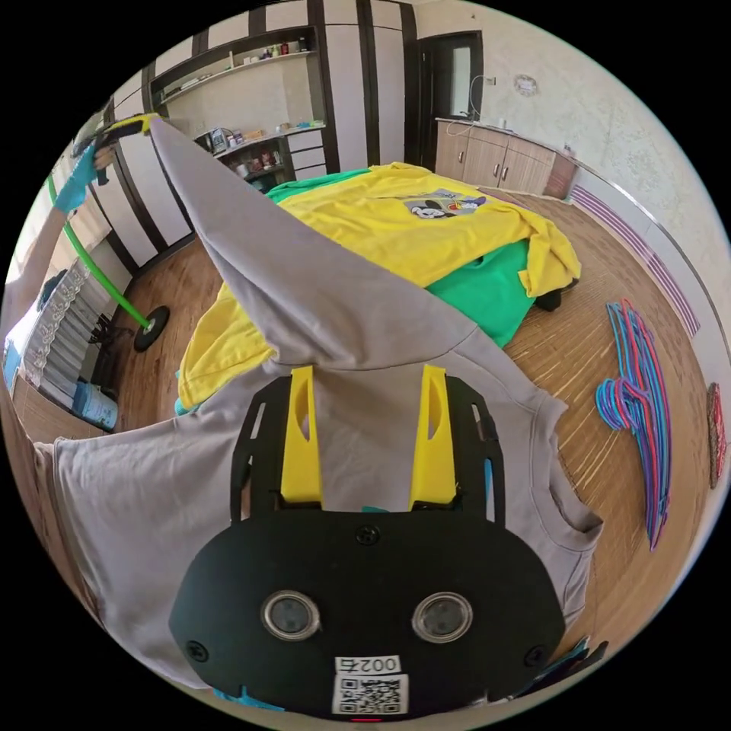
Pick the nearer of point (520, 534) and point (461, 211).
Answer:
Point (520, 534)
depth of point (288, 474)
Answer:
0.063 m
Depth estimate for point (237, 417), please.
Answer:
0.189 m
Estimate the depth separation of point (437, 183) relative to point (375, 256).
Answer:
0.195 m
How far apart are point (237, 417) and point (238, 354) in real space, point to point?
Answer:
0.080 m
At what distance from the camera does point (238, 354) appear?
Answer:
0.227 m
